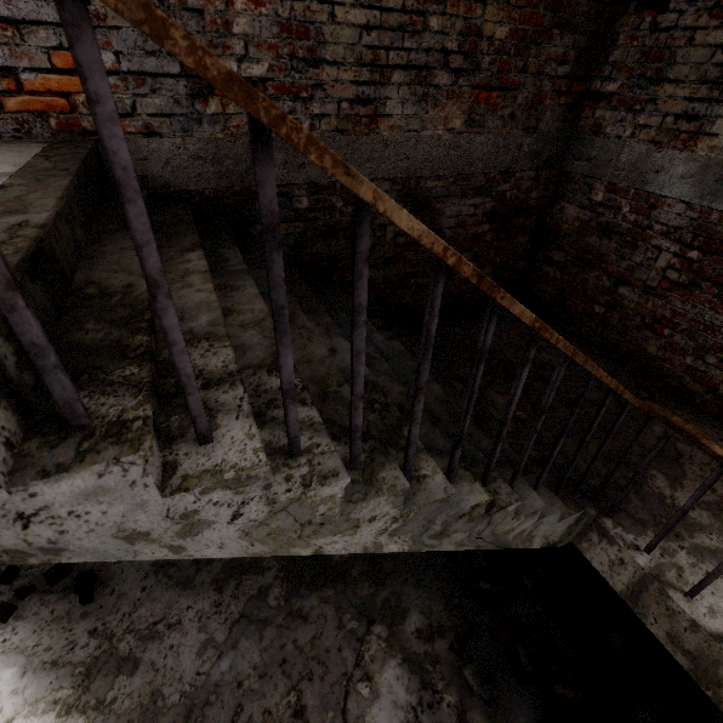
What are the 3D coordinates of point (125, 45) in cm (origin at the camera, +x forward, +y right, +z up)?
(211, -127, 170)

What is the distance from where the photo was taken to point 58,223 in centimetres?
126

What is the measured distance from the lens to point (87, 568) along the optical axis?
3741mm

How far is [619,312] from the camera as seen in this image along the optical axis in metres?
3.50

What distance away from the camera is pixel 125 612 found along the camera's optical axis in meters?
3.45

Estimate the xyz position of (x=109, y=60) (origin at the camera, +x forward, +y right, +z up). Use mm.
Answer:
(2123, -1356, 1627)

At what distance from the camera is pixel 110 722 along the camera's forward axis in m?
2.88

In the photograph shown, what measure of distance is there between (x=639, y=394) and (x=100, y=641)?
494 centimetres

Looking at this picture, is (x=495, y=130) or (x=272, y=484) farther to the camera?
(x=495, y=130)

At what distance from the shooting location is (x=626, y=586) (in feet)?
7.16

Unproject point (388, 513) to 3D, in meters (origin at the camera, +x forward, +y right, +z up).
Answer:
(1.23, 0.09, -0.48)

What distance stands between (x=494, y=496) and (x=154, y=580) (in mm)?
3517

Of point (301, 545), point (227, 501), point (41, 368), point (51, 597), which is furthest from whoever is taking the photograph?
point (51, 597)

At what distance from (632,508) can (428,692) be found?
215cm

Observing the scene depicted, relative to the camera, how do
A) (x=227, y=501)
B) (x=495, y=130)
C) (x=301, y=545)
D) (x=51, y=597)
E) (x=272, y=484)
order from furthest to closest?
1. (x=51, y=597)
2. (x=495, y=130)
3. (x=301, y=545)
4. (x=272, y=484)
5. (x=227, y=501)

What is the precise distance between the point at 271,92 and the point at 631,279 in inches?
127

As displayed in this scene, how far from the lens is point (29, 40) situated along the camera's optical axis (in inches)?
77.8

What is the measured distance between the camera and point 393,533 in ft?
4.33

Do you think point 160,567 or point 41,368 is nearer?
point 41,368

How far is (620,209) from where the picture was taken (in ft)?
10.8

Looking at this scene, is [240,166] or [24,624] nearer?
[240,166]

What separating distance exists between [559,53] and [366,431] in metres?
3.59

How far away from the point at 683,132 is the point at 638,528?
2.79 metres
